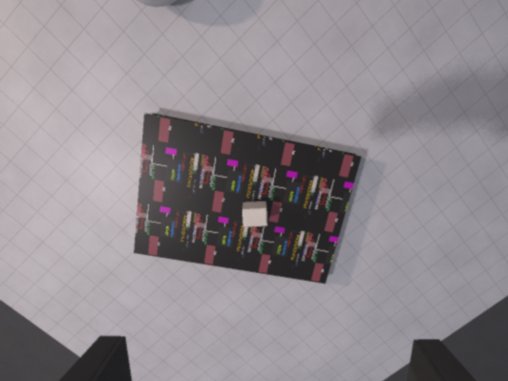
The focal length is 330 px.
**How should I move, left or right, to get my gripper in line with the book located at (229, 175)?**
left

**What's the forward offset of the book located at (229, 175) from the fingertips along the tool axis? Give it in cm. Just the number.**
28.6

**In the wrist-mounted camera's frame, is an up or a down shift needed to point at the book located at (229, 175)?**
up

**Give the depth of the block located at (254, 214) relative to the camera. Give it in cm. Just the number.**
37.4

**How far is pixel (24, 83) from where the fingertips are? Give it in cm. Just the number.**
42.3

